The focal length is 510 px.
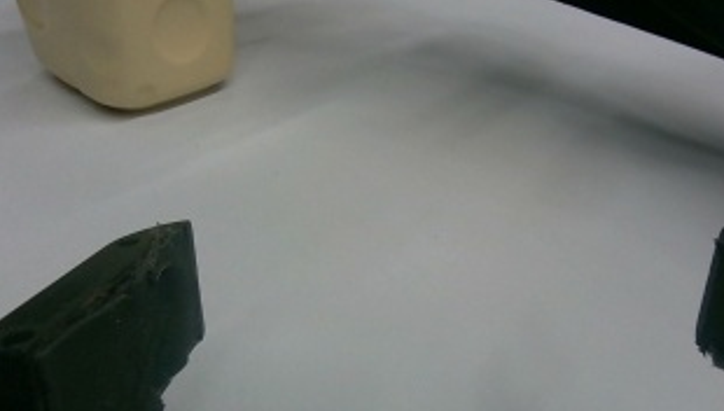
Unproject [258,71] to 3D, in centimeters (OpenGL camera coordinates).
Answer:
(-6.4, 8.4, -32.7)

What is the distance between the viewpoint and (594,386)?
0.17 m

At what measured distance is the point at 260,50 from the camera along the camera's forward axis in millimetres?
352

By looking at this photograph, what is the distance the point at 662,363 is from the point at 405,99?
0.21 m

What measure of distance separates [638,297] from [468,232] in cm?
7.9

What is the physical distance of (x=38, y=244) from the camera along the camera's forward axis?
0.20m

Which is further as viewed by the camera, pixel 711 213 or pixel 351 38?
pixel 351 38

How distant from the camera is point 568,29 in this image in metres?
0.48

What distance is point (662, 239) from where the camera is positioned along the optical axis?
0.24 meters

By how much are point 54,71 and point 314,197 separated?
15.4 cm

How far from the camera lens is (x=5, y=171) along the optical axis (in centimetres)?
22.5

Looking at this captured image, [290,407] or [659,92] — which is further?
[659,92]

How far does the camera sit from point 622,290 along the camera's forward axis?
0.21 metres

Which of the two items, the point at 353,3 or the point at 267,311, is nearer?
the point at 267,311

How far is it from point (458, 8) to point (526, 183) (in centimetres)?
27.9

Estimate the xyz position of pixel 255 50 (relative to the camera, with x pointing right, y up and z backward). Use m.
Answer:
(-0.071, 0.104, -0.351)

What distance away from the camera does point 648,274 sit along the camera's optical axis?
0.730ft
